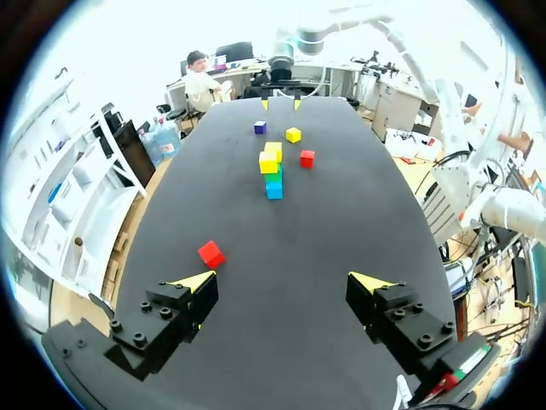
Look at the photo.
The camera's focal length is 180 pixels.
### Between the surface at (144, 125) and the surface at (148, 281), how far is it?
2.41 m.

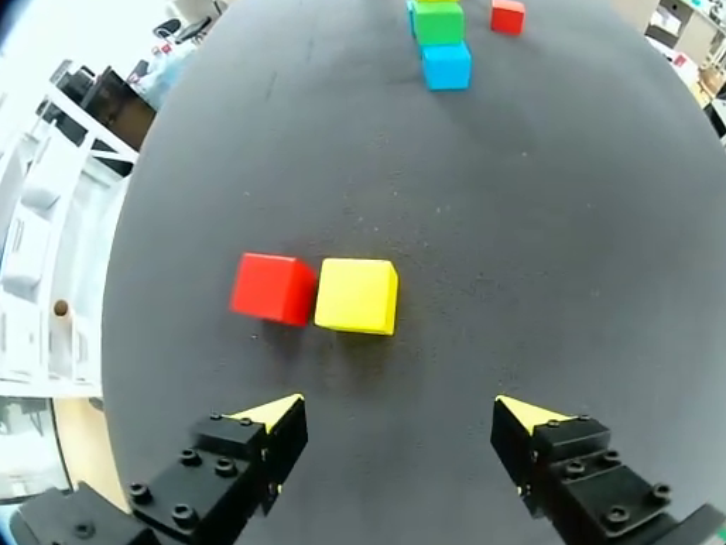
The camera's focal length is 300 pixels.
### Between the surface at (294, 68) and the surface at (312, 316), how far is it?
0.23 m.

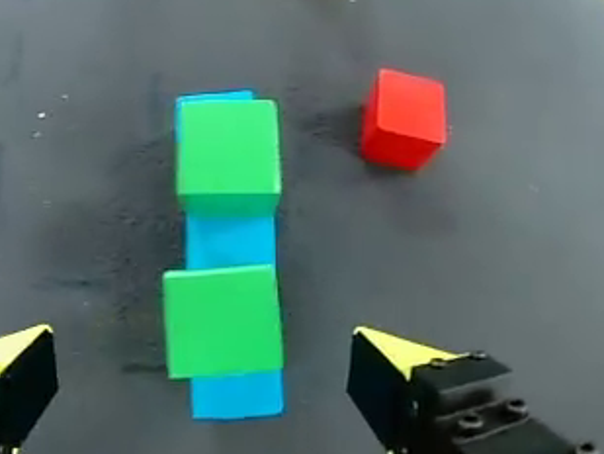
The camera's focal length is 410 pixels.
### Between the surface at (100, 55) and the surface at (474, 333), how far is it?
0.23 m.

